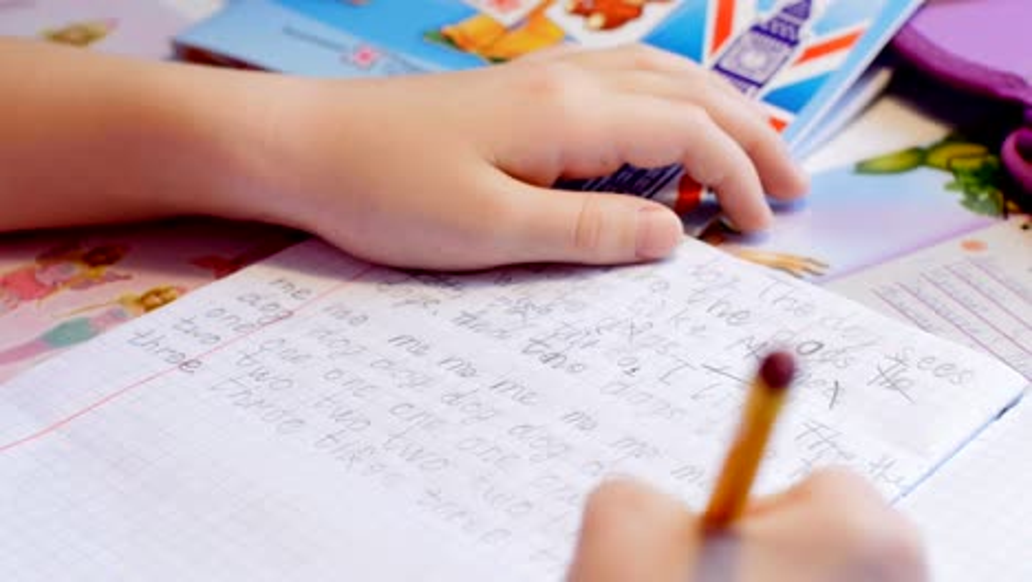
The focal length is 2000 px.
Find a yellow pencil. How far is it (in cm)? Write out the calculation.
Location: (750, 439)
Endpoints: (717, 525), (783, 353)
Size in pixels = √((783 − 717)² + (525 − 353)²) = 184 px
Physical size ≈ 4.5 cm
Depth = focal length × physical size ÷ size in pixels = 2000 × 4.5 ÷ 184 = 48.9 cm
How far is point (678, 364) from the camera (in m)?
0.710
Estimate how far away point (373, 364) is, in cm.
72.0
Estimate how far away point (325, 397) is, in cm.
70.5
